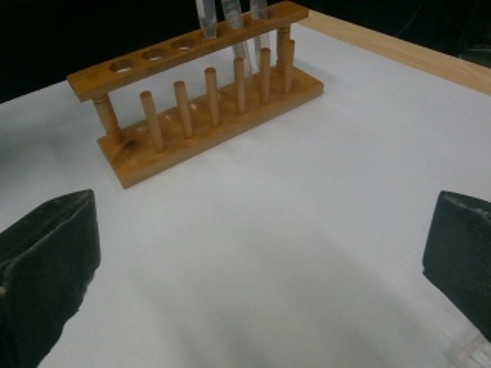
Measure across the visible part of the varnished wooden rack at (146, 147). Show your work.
True size ~ 20.3 cm
Edge pixels: (104, 128), (290, 40)
Apparent size = sqrt((290 - 104)**2 + (128 - 40)**2) = 206 px
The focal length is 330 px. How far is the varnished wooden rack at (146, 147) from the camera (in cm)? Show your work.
Distance = focal length * true size / apparent size = 330 * 20.3 / 206 = 32.5 cm
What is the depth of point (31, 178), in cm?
31.9
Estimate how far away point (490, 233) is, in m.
0.07
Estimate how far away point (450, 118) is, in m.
0.33
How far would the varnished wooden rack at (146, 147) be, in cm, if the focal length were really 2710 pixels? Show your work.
Distance = focal length * true size / apparent size = 2710 * 20.3 / 206 = 267.1 cm
